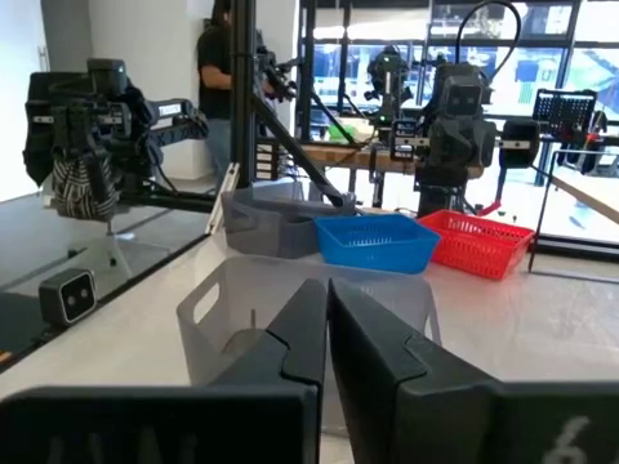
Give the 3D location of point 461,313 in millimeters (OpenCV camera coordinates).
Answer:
(177, 96, 499)

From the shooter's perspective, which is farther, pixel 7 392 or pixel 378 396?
pixel 7 392

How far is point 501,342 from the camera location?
0.446 meters

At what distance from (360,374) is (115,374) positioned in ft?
1.167

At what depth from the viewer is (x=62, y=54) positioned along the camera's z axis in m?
3.315

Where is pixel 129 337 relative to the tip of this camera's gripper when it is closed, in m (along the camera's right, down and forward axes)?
(-0.190, 0.088, 0.314)

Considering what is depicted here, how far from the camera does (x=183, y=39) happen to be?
344.9cm

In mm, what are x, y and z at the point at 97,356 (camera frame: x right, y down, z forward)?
(-200, 117, 392)

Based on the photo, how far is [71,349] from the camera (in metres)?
0.399

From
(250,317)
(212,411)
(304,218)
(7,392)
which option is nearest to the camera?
(212,411)

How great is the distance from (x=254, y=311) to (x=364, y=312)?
39.3 centimetres

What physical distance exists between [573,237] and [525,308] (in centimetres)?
29.3

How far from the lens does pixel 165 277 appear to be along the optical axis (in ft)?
1.829

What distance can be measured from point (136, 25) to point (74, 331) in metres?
3.673

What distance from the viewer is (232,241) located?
2.249ft

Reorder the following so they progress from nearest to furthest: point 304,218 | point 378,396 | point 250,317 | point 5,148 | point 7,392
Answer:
1. point 378,396
2. point 7,392
3. point 250,317
4. point 304,218
5. point 5,148

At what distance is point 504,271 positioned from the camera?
1.936ft

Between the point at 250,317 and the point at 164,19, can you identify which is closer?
the point at 250,317

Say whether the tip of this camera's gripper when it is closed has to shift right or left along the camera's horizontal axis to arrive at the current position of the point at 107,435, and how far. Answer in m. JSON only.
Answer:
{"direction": "left", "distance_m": 0.025}

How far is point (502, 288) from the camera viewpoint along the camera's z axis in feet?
1.889

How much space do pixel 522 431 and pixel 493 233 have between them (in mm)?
698

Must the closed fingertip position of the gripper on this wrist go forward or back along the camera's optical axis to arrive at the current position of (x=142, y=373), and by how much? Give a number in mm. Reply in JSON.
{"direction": "forward", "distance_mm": 262}

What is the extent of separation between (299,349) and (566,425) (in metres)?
0.039

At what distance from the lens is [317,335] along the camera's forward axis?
0.074 meters

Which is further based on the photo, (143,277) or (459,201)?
(459,201)

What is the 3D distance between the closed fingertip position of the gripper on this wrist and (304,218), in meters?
0.584

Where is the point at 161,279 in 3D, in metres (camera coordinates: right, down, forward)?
(-0.195, 0.062, 0.553)
